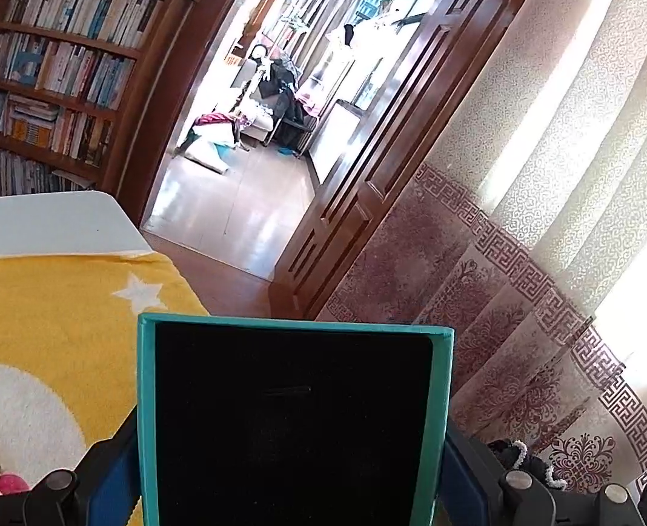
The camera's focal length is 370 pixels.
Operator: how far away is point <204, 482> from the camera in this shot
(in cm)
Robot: 8
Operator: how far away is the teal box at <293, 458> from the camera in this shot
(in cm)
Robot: 9
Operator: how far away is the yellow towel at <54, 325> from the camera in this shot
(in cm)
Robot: 28
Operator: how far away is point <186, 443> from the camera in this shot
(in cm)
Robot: 9
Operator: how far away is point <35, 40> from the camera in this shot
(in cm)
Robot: 96
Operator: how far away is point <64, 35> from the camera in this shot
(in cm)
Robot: 97
